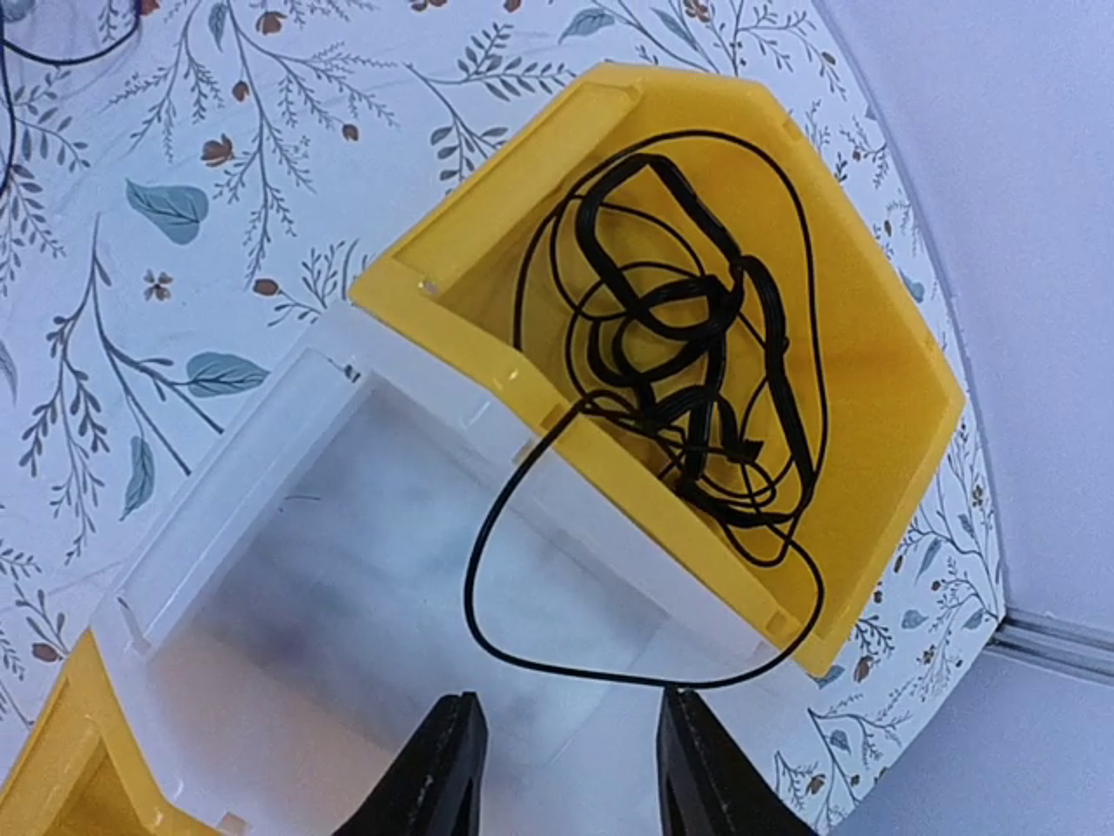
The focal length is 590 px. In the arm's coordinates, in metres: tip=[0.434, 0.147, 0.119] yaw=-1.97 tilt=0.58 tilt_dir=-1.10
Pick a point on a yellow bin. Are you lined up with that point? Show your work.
Yellow bin: at (442, 286)
Where the gripper would land: (441, 569)
Error right in the image ≈ -0.006 m
Error up in the image ≈ 0.086 m
Image right, in the arm's axes = (cos(yaw), sin(yaw)) = (cos(-1.97), sin(-1.97)) = (-0.389, -0.921)
Image up, in the arm's axes = (-sin(yaw), cos(yaw)) = (0.921, -0.389)
Move = error right * image right + error up * image up = -0.006 * (-0.389, -0.921) + 0.086 * (0.921, -0.389) = (0.082, -0.028) m
Goal = tip + move = (0.434, 0.147) + (0.082, -0.028) = (0.516, 0.119) m
Length of the move = sqrt(0.082^2 + (-0.028)^2) = 0.087 m
Lined up (within 0.02 m)? 0.087 >= 0.02, so no
